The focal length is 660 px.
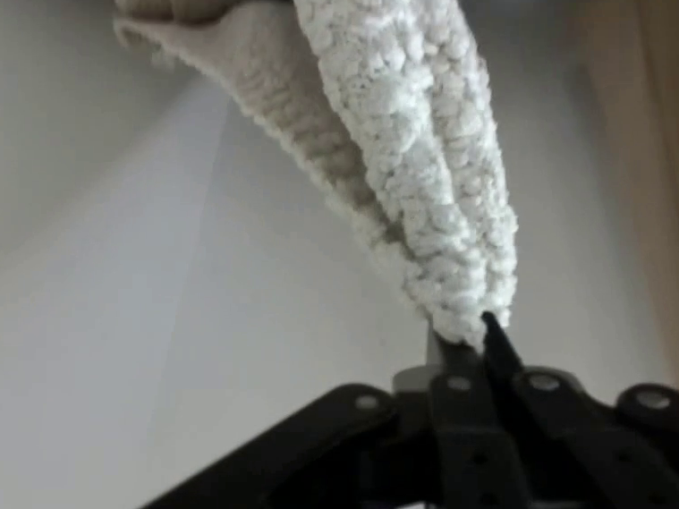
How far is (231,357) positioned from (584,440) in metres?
0.492

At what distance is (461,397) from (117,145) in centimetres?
50.4

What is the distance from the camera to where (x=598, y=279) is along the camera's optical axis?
648 mm

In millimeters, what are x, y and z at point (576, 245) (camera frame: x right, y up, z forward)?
(237, 9, 659)

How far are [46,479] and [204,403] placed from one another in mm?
134

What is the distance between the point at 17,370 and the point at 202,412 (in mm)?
150

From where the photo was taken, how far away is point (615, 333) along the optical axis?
0.631m

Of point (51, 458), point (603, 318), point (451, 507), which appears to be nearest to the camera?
point (451, 507)

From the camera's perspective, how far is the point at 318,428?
111 mm

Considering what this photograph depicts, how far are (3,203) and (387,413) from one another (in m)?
0.489

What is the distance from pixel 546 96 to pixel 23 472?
61.2 cm

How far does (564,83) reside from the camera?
717mm

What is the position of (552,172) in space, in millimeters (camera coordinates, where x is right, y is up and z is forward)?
(219, 84, 682)

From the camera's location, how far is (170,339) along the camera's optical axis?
55.8 cm

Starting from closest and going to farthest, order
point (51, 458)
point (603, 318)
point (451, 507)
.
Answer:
point (451, 507), point (51, 458), point (603, 318)

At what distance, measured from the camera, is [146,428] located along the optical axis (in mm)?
545

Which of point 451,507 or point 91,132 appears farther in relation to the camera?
point 91,132

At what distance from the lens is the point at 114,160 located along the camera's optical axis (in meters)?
0.559

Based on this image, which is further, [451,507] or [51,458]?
[51,458]

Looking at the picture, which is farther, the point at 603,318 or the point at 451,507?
the point at 603,318

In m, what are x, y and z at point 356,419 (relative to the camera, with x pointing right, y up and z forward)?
(0.003, -0.029, 0.113)

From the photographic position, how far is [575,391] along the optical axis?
12.5 centimetres

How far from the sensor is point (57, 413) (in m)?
0.514
